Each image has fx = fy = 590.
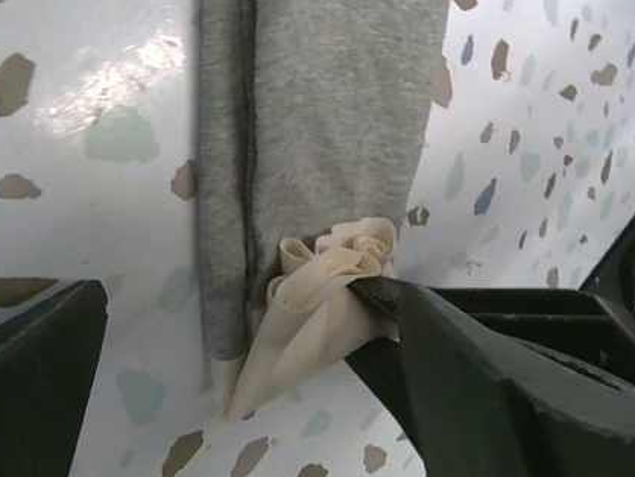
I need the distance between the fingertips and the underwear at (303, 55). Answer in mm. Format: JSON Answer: {"answer_mm": 68}
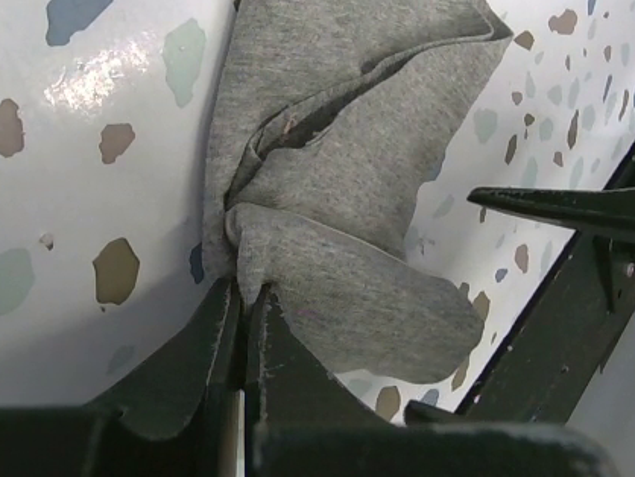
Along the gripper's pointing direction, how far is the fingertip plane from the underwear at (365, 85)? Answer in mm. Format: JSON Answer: {"answer_mm": 59}
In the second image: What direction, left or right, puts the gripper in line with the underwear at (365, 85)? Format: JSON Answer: {"answer": "right"}
